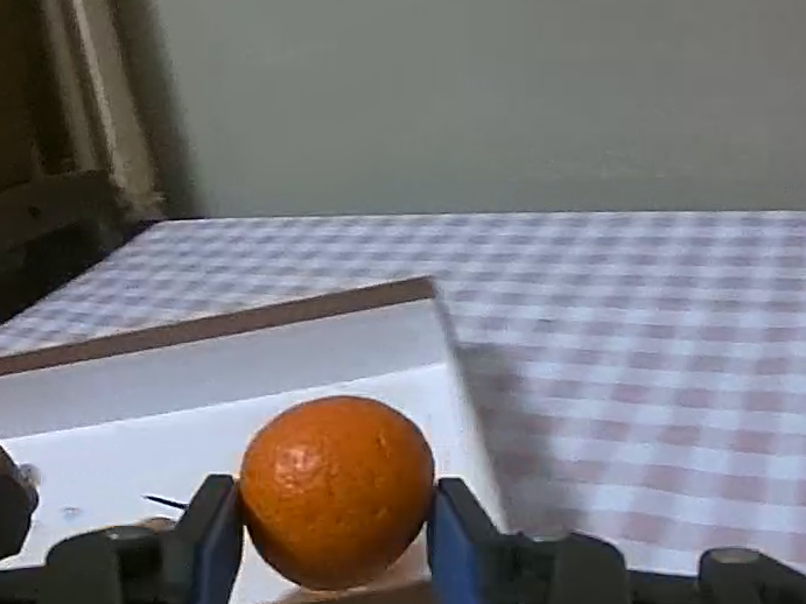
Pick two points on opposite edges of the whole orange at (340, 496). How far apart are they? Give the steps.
Physical span ≈ 3.2 cm
Opposite edges: (319, 399), (359, 583)
Span in the image = √((359 - 319)² + (583 - 399)²) = 188 px
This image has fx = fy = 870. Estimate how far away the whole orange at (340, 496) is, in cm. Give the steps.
Distance = focal length · physical span / span in the image = 870 · 3.2 / 188 = 14.8 cm
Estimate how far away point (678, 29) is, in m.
0.527
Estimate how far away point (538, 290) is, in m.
0.472
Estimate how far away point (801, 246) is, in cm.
44.4
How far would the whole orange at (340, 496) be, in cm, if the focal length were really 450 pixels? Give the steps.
Distance = focal length · physical span / span in the image = 450 · 3.2 / 188 = 7.7 cm
